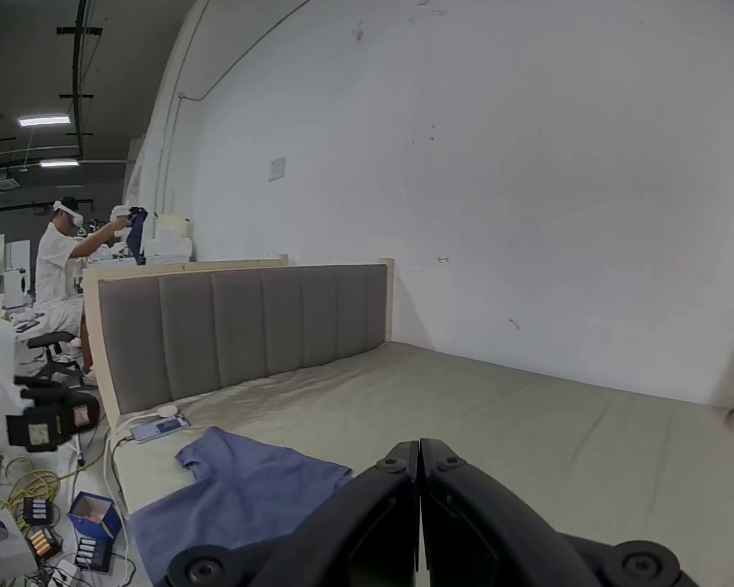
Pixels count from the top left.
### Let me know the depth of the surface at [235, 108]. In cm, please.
I'd estimate 272.3 centimeters.

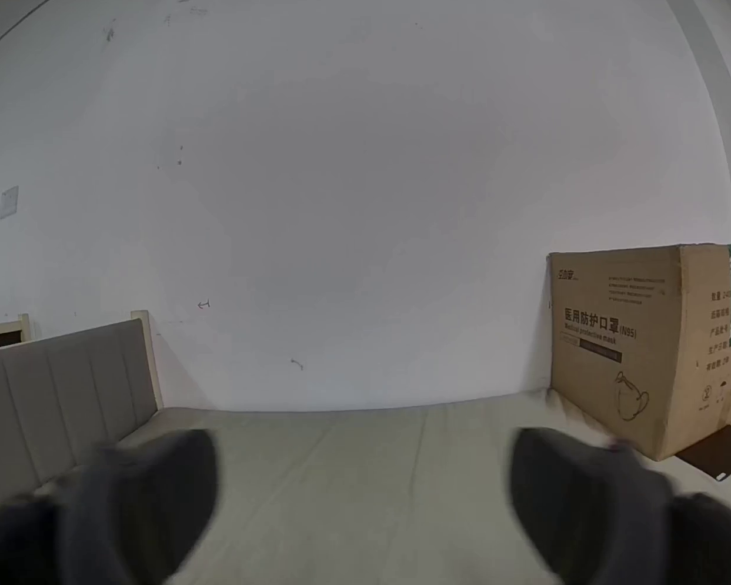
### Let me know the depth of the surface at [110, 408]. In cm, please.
I'd estimate 81.9 centimeters.

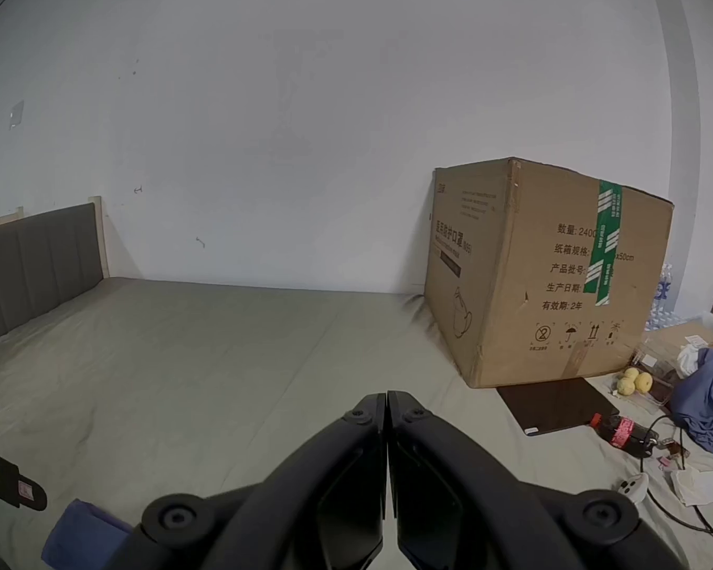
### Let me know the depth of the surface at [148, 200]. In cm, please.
I'd estimate 107.4 centimeters.

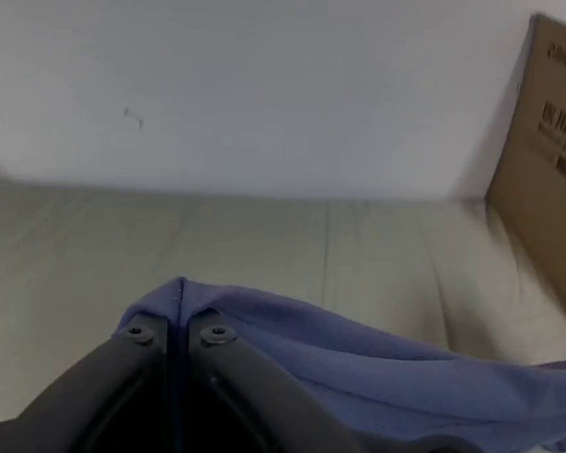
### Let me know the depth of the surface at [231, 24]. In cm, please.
I'd estimate 63.6 centimeters.

